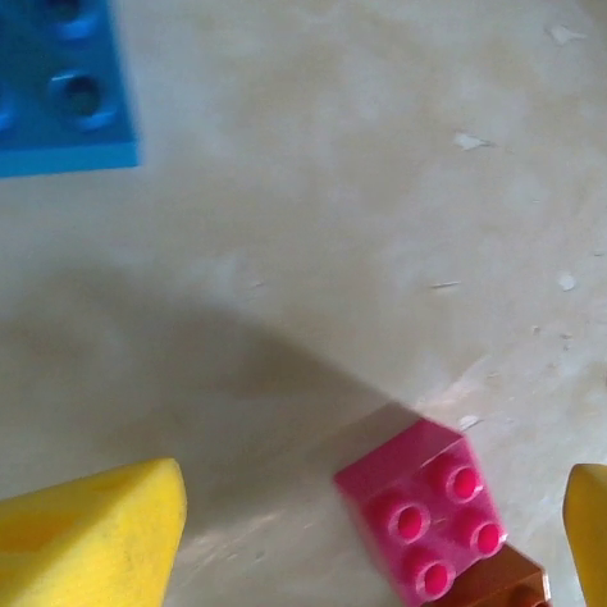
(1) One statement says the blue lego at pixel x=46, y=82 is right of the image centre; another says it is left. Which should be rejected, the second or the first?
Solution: The first.
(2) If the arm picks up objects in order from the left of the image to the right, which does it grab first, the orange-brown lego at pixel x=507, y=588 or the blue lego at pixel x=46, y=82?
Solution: The blue lego.
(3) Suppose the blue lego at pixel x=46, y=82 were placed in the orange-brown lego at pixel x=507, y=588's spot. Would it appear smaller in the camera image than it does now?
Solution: Yes.
